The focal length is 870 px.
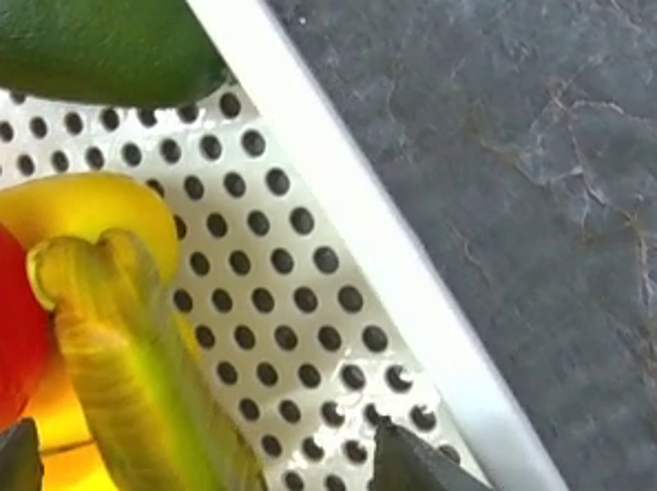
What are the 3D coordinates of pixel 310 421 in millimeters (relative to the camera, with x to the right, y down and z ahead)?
(-5, 48, 234)

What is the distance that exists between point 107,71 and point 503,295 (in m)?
0.109

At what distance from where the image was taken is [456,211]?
8.68 inches

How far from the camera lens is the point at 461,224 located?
220 mm

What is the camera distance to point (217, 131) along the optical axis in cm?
23.0

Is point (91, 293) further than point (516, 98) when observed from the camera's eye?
No

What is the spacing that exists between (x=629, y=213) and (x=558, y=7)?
49mm

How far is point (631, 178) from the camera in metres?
0.208

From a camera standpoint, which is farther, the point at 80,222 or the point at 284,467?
the point at 284,467

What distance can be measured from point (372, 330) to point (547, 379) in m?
0.045

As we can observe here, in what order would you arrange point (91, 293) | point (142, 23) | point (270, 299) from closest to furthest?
point (91, 293)
point (142, 23)
point (270, 299)

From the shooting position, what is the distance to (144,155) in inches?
9.37

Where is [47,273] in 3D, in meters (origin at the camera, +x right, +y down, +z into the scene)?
(-0.047, 0.004, 0.139)

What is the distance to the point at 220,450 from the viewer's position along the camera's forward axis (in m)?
0.148

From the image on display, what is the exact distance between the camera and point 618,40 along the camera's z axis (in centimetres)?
20.5

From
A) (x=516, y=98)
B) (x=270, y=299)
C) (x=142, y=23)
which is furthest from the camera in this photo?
(x=270, y=299)

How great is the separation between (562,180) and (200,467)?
11.5cm

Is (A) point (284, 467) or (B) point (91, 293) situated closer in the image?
(B) point (91, 293)

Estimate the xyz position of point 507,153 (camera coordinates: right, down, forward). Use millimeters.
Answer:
(42, -21, 215)

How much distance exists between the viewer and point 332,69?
22.5cm

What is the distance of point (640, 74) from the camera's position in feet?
0.672

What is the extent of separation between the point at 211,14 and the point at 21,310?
0.232 ft

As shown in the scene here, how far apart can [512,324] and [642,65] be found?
65mm
